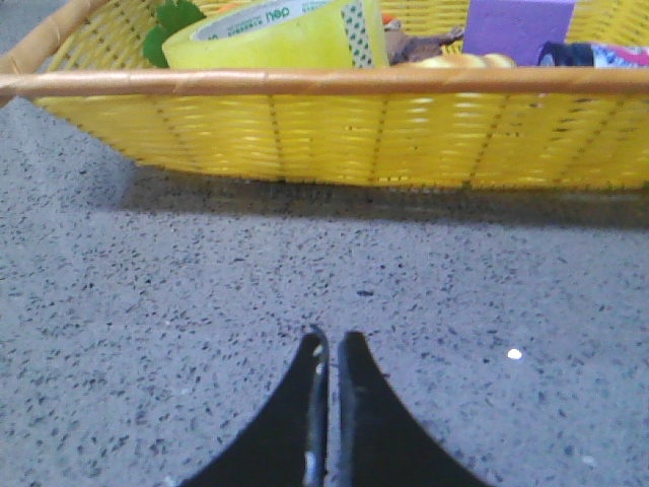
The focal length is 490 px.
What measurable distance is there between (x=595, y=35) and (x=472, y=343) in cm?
35.4

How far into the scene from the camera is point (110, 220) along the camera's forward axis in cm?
22.9

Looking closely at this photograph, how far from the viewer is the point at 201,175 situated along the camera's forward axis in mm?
263

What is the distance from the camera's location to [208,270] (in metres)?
0.204

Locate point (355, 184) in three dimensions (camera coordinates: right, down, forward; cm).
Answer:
(1.3, -2.4, 24.6)

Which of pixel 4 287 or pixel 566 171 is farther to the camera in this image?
pixel 566 171

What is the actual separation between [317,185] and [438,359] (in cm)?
11.8

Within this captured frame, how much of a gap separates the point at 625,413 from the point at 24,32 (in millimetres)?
537

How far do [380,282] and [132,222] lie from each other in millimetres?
117

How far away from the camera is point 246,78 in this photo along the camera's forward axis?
0.192 metres

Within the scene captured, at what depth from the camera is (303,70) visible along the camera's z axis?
7.52 inches

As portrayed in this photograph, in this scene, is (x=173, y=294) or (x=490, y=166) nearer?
(x=173, y=294)

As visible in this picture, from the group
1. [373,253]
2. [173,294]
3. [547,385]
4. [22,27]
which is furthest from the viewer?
[22,27]

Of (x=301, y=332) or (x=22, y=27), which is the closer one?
(x=301, y=332)

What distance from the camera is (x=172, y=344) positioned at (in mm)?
174

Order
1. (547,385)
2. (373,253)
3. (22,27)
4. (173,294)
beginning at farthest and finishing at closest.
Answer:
(22,27)
(373,253)
(173,294)
(547,385)

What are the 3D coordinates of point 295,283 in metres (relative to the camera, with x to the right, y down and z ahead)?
(-0.013, 0.020, 0.199)

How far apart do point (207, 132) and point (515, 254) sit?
0.145 meters

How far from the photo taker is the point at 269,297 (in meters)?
0.193

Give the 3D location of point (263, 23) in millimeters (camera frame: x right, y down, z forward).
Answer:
(-39, -123, 295)

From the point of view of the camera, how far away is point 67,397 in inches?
6.20

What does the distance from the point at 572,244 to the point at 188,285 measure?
0.166 meters

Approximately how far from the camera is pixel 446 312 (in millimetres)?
188
